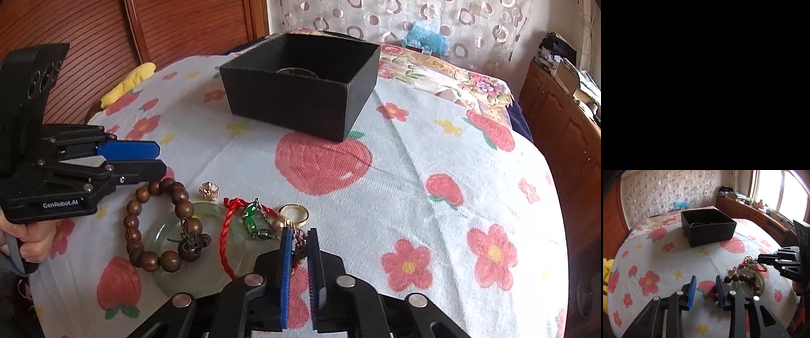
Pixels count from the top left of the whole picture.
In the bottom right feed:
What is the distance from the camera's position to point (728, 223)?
179 millimetres

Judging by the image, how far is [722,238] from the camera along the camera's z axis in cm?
21.1

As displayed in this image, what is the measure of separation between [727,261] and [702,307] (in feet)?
0.356

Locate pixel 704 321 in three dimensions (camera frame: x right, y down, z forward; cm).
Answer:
(-0.3, 9.7, 9.3)

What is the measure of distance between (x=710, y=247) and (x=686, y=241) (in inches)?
2.67

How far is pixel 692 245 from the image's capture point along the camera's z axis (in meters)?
0.187

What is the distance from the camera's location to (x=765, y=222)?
0.920 meters

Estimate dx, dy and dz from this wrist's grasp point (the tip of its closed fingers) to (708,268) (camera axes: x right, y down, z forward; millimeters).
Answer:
(4, -14, 28)

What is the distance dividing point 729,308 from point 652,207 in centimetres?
215.6

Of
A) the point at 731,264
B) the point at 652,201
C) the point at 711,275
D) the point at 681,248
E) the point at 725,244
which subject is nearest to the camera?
the point at 711,275

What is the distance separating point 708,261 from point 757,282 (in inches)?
4.67

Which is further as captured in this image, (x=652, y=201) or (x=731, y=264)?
(x=652, y=201)

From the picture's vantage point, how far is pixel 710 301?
116 mm

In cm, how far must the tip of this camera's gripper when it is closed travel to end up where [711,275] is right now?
2.0

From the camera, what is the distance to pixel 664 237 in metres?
0.216

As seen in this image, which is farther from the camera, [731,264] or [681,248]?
[681,248]

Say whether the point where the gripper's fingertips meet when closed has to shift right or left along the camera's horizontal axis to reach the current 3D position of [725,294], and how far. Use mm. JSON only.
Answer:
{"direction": "right", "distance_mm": 21}

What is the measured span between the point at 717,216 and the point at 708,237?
0.413ft

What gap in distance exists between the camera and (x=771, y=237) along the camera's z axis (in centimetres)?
29.0

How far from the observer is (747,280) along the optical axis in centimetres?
13.1

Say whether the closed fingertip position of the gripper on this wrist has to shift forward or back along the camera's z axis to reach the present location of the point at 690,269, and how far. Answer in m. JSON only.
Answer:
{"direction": "forward", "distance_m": 0.023}

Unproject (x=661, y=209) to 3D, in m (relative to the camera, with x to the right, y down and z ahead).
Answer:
(-1.078, -1.170, 1.433)

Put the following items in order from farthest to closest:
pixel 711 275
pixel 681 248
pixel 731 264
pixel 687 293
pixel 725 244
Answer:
pixel 725 244
pixel 681 248
pixel 731 264
pixel 711 275
pixel 687 293

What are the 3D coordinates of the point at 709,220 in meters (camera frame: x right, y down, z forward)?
(0.012, -0.140, 0.273)

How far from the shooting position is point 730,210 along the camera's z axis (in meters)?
1.534

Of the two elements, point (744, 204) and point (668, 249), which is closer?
point (668, 249)

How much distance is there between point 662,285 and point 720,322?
0.117 meters
